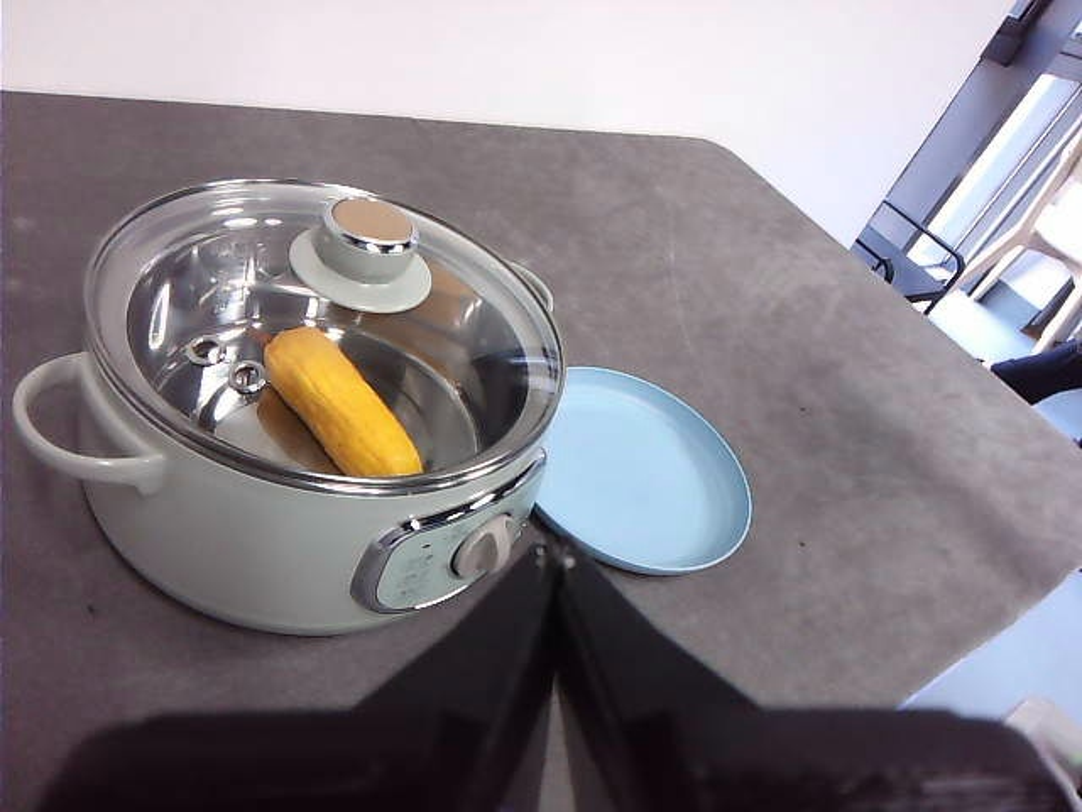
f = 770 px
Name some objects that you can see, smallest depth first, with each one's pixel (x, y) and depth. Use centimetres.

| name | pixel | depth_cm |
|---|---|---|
| white electric cooking pot | [203, 481] | 32.4 |
| glass pot lid | [183, 298] | 42.8 |
| yellow corn cob | [305, 366] | 43.7 |
| light blue plate | [634, 474] | 58.7 |

